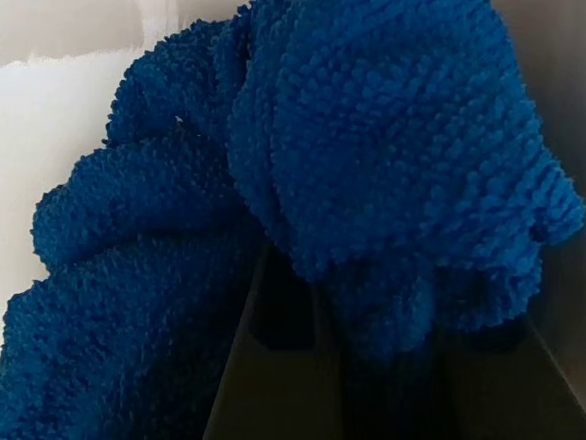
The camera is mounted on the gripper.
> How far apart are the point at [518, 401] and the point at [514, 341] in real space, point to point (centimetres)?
1.1 cm
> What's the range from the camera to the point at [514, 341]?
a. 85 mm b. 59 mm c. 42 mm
a. 85 mm
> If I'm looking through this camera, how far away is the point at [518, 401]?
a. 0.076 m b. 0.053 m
a. 0.076 m
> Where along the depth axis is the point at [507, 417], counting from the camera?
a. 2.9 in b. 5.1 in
a. 2.9 in
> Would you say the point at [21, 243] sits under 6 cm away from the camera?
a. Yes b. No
b. No
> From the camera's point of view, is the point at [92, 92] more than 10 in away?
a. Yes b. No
b. No
